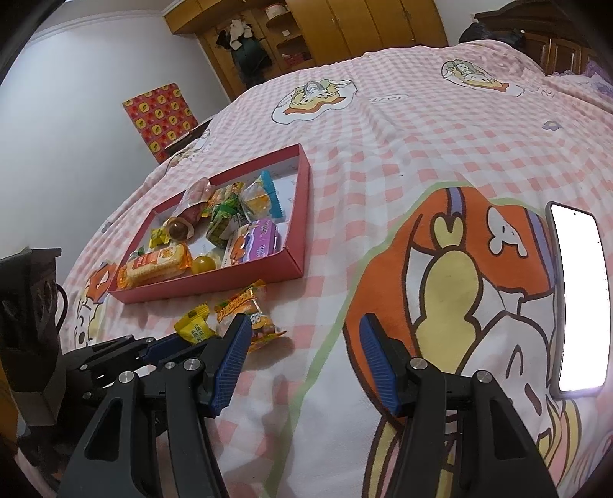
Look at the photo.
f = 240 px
From where this photo was taken, how far away is the point at [154, 350]? Measure in inches. Digits only.

5.3

How far away does the point at [352, 64] sit from the point where this was shot? Measure in inches. Digits only.

25.3

Between the point at [482, 291] and the point at [482, 187], which is nearer the lens?

point at [482, 291]

how far away is the point at [164, 339] from the camera in this shot
Measure in inches. Digits only.

5.7

